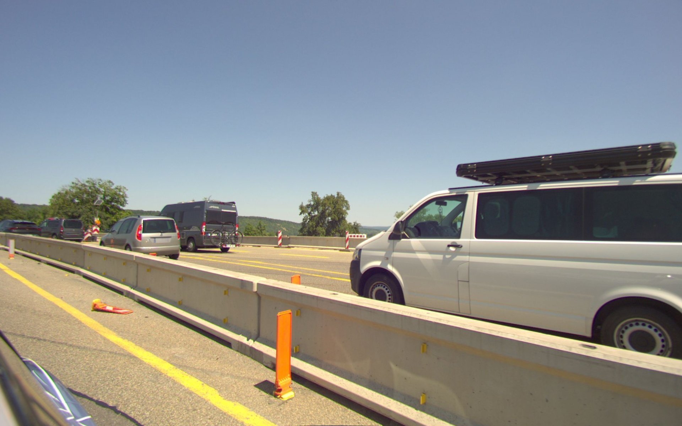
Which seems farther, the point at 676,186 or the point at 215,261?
the point at 215,261

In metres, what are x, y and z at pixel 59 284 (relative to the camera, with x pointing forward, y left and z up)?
(8.03, 6.27, -1.60)

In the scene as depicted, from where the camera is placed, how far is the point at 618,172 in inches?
175

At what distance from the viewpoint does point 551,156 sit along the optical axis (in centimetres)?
396

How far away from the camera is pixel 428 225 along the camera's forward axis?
486 cm

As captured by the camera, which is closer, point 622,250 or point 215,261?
point 622,250

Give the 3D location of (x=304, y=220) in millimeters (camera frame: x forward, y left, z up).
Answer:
(71299, 6354, -1825)

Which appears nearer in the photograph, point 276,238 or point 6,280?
point 6,280

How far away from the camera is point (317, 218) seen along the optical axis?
231 feet

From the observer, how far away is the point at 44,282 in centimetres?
844

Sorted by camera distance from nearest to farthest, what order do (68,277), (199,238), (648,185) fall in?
(648,185) → (68,277) → (199,238)

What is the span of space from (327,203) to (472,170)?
65785 millimetres

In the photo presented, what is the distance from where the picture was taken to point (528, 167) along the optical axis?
13.9ft

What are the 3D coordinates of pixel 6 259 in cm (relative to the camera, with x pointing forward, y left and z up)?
(1346, 1250, -175)

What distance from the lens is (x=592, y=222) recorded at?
3603mm

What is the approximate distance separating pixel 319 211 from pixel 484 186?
220 feet

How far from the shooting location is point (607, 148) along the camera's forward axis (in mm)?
3700

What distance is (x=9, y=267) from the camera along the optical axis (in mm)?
11111

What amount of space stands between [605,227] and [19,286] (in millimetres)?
10776

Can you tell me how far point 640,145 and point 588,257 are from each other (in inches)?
46.4

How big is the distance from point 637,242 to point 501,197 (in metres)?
1.35

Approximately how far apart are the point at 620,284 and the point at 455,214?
2307 millimetres

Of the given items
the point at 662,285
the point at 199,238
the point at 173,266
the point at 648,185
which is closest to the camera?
the point at 662,285
